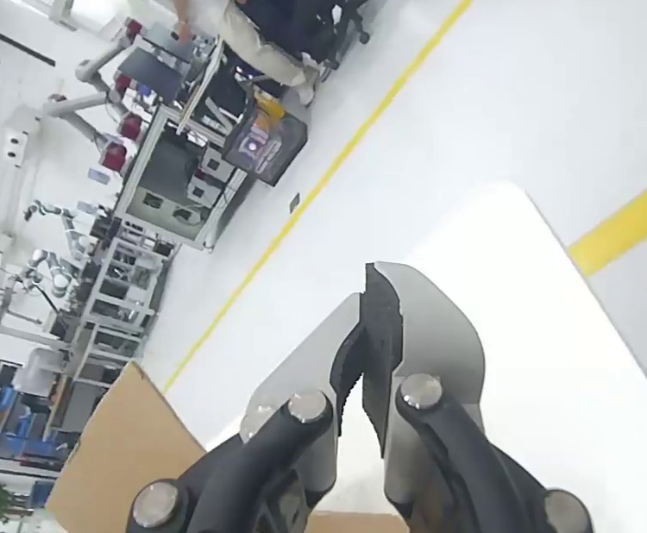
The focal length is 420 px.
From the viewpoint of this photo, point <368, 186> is 189.5 centimetres away.
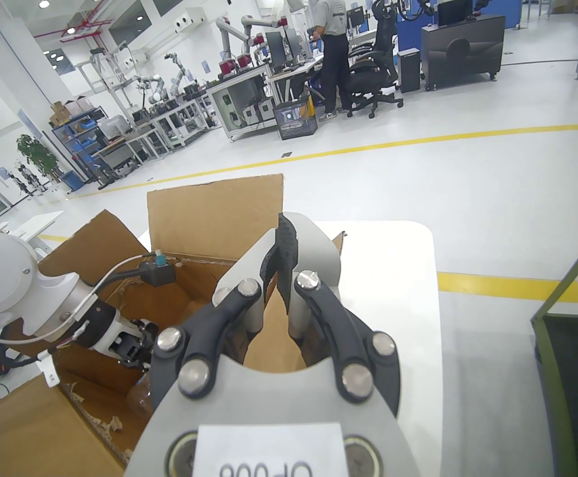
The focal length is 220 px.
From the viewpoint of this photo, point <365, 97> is 267.1 centimetres away.
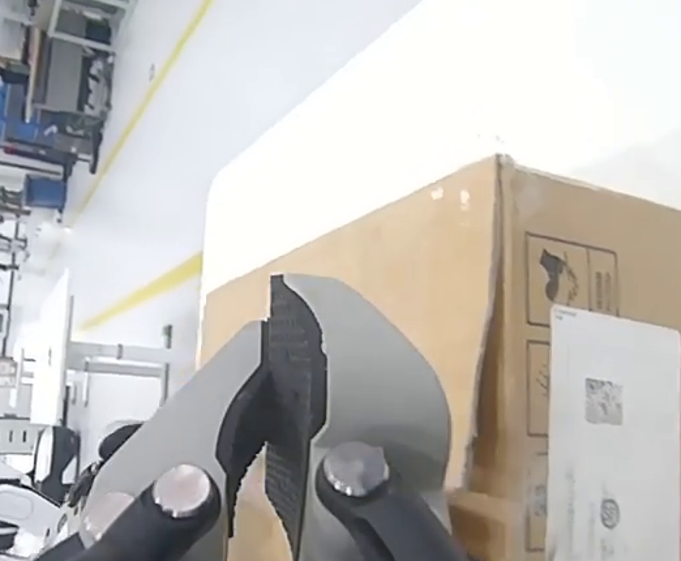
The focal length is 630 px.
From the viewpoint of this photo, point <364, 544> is 7.8 centimetres away.
